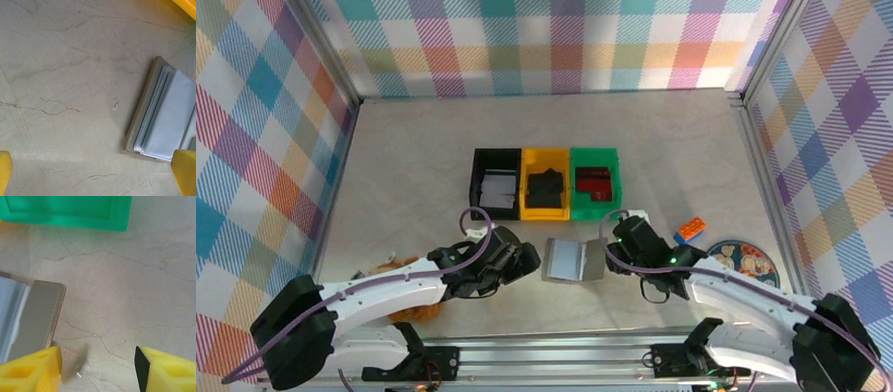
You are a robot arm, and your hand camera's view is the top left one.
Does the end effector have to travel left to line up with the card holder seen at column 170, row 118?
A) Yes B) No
B
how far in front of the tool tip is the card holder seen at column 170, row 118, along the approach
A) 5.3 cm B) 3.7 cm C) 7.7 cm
C
